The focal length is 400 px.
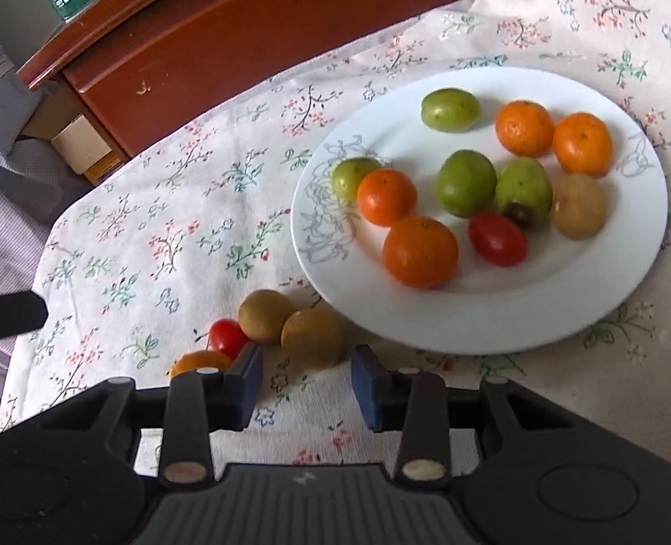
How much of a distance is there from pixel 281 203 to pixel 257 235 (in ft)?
0.089

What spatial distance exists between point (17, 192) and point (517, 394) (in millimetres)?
617

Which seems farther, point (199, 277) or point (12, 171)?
point (12, 171)

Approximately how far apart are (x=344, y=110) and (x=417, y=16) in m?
0.140

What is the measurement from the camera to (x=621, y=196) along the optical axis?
0.159 meters

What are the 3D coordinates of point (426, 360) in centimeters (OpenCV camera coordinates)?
(3.8, 3.7, 16.4)

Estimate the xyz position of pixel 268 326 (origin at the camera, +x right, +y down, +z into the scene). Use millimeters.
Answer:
(-31, 25, 184)

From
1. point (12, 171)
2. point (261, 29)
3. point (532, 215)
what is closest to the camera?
point (532, 215)

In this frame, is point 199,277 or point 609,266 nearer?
point 609,266

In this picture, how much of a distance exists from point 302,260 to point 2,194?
49.3cm

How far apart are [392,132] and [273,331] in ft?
0.490

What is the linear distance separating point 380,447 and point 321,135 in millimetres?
223

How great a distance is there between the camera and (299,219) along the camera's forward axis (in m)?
0.221

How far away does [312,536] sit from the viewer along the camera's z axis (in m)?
0.045

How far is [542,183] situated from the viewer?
16.2cm

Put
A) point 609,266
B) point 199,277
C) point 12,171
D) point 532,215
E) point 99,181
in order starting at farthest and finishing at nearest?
point 99,181 → point 12,171 → point 199,277 → point 532,215 → point 609,266

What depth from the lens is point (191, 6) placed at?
0.904 ft

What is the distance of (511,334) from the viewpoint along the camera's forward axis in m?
0.144

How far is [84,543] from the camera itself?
3.6 centimetres

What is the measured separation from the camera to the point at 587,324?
0.132 metres

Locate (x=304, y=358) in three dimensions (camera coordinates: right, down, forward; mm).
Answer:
(-13, 36, 167)

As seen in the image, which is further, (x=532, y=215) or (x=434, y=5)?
(x=434, y=5)

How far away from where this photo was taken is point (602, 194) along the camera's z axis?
14.8 centimetres
